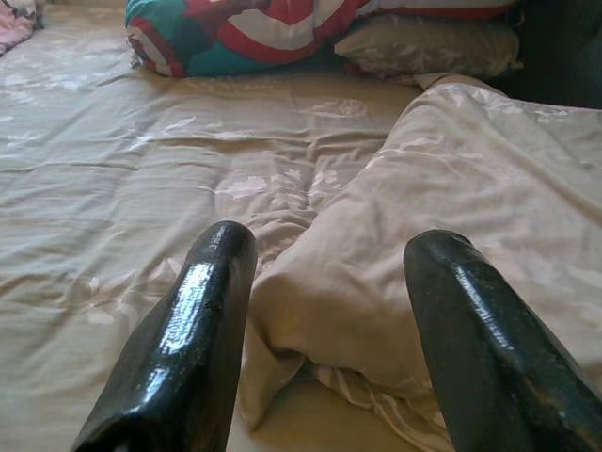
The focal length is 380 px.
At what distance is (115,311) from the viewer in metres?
0.364

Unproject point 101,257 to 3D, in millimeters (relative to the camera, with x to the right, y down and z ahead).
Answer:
(-224, 35, 417)

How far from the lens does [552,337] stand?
0.062 metres

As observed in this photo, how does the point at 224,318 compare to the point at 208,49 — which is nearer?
the point at 224,318

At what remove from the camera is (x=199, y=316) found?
0.062 m

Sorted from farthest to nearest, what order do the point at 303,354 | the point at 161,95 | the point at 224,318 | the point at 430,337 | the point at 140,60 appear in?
the point at 140,60 → the point at 161,95 → the point at 303,354 → the point at 430,337 → the point at 224,318

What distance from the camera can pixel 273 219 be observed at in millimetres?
486

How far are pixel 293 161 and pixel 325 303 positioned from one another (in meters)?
0.372

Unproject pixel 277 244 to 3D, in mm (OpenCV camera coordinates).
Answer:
(-28, 22, 450)

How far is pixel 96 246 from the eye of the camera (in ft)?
1.410

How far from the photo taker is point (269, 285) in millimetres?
284

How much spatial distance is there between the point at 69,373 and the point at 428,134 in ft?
1.546

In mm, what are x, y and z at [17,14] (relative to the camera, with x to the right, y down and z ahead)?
(-715, -533, 942)

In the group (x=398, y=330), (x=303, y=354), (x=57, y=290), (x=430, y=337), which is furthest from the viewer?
(x=57, y=290)

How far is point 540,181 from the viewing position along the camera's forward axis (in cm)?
39.0

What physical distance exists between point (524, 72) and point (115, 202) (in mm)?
847

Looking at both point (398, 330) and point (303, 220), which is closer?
point (398, 330)

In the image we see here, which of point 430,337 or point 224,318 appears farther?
point 430,337

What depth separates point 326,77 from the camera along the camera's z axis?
0.843 m

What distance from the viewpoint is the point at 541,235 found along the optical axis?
320 millimetres

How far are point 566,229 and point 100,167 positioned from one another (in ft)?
1.923

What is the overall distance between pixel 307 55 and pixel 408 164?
1.704ft

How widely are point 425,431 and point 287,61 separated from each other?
76.0 cm
